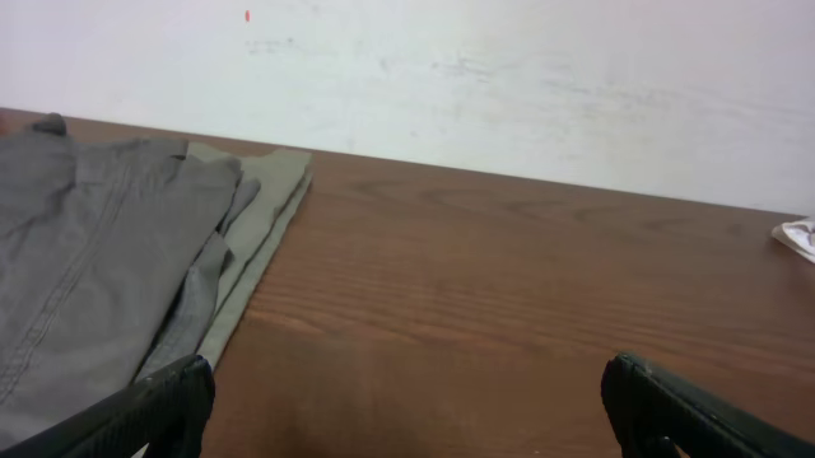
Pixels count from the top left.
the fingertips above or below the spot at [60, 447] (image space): Above.
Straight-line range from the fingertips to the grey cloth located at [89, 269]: 12 inches.
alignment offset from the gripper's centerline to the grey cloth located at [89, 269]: Left by 9 inches / down by 3 inches.
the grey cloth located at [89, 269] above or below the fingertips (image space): Above.
